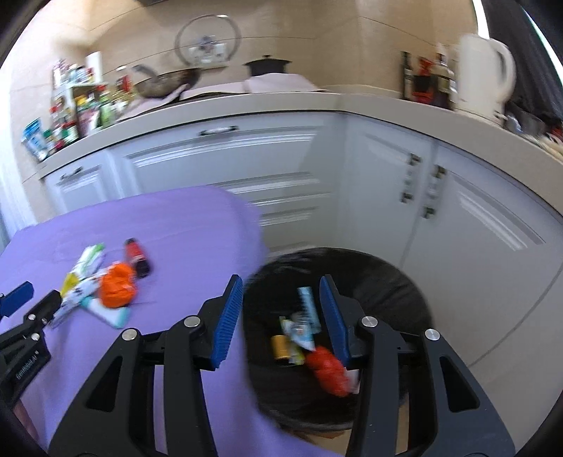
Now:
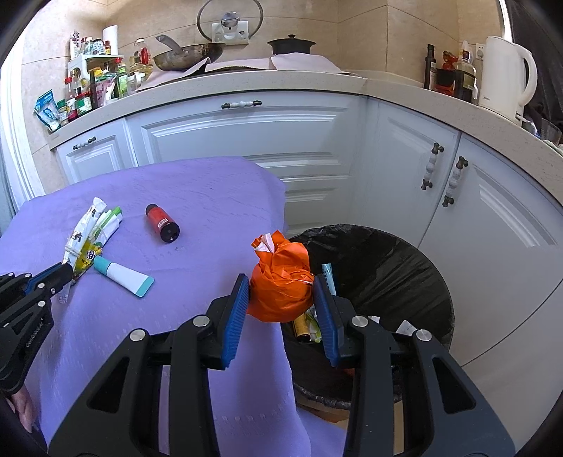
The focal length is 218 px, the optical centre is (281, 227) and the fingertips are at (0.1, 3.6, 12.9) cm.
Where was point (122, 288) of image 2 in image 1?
[103, 321]
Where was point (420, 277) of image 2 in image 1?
[398, 295]
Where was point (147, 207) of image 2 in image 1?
[127, 241]
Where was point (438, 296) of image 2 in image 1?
[417, 312]
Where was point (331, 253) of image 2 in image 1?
[306, 276]
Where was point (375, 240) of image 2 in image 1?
[350, 261]
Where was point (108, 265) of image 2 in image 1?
[91, 300]
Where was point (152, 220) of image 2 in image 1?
[130, 255]
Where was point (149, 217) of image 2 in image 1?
[128, 252]
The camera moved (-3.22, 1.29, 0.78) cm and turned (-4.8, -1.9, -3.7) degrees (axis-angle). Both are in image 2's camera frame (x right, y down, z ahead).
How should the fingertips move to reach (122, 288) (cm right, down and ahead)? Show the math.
In image 1: (103, 321)
Lens distortion: too large to triangulate
Depth ≈ 16.0 cm
Right of the camera ≈ -15.2 cm
Down from the camera ≈ 5.8 cm
Offset = (right, down, depth) − fingertips = (-15.2, 5.8, 16.0) − (0.1, 3.6, 12.9) = (-15.3, 2.2, 3.1) cm
Is that point where the fingertips would close? no
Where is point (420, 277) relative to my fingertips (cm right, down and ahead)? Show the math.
In image 1: (398, 295)
Lens distortion: too large to triangulate
Depth ≈ 27.6 cm
Right of the camera ≈ 21.1 cm
Down from the camera ≈ 7.7 cm
Offset = (right, down, depth) − fingertips = (21.1, 7.7, 27.6) − (0.1, 3.6, 12.9) = (21.0, 4.1, 14.7) cm
Is that point where the fingertips would close? no
